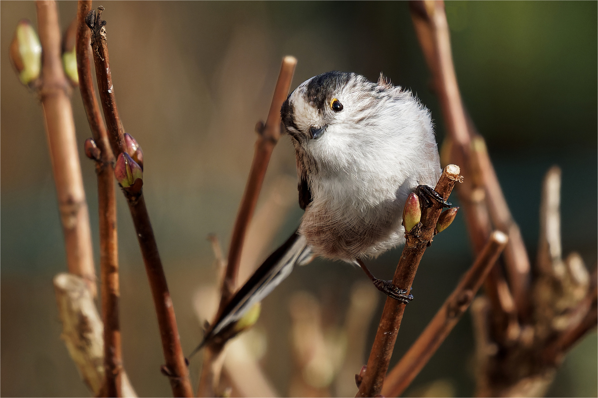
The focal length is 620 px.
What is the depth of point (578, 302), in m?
0.248
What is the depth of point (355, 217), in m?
0.206
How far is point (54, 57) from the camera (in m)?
0.185
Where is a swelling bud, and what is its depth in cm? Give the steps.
Position in the image: (26, 52)
Edge pixels: (23, 19), (29, 85)
Size in pixels = √((29 − 23)² + (85 − 19)²) = 66 px
Real size ≈ 1.9 cm
Distance from the camera = focal length × real size ÷ size in pixels = 620 × 1.9 ÷ 66 = 17.8 cm
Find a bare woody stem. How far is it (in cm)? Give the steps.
Position in the image: (256, 174)
Edge pixels: (219, 311), (289, 56)
Size in pixels = √((289 − 219)² + (311 − 56)²) = 264 px
Real size ≈ 8.6 cm
Distance from the camera = focal length × real size ÷ size in pixels = 620 × 8.6 ÷ 264 = 20.2 cm
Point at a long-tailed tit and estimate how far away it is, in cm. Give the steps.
Position in the image: (348, 179)
Edge pixels: (200, 346), (396, 86)
Size in pixels = √((396 − 200)² + (346 − 86)²) = 326 px
Real size ≈ 10.5 cm
Distance from the camera = focal length × real size ÷ size in pixels = 620 × 10.5 ÷ 326 = 20.0 cm
